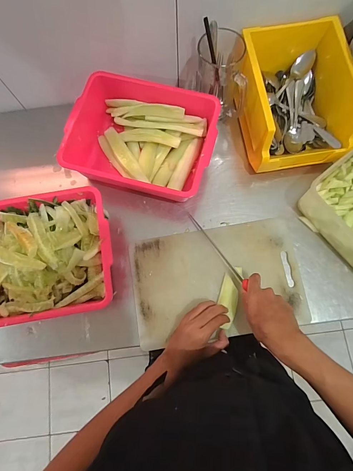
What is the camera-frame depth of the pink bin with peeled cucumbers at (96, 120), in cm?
59.2
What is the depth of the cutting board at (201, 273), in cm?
55.4
